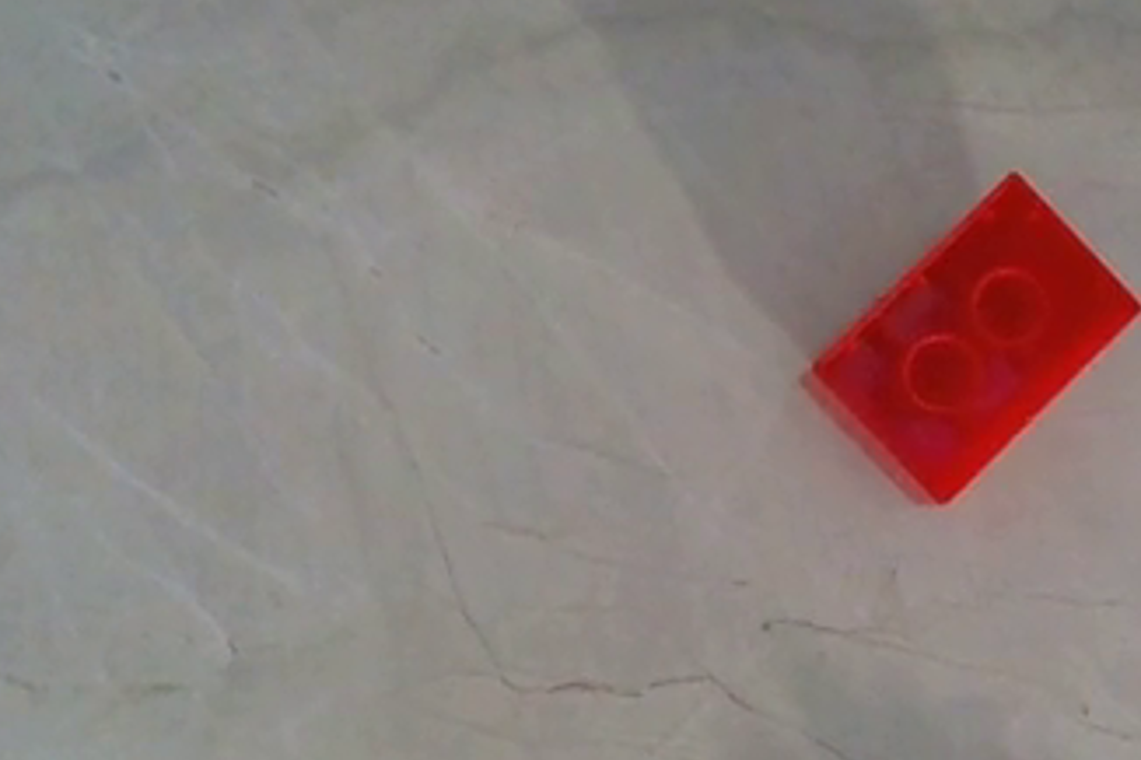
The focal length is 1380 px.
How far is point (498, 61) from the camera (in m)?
0.243
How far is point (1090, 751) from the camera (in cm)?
24.9
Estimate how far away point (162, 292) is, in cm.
23.7
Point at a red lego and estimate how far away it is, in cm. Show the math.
Location: (974, 337)
Endpoints: (870, 442), (1080, 242)
Apparent size = sqrt((1080 - 870)^2 + (442 - 242)^2) = 290 px
Physical size: about 4.9 cm
Distance = focal length * physical size / apparent size = 1380 * 4.9 / 290 = 23.3 cm
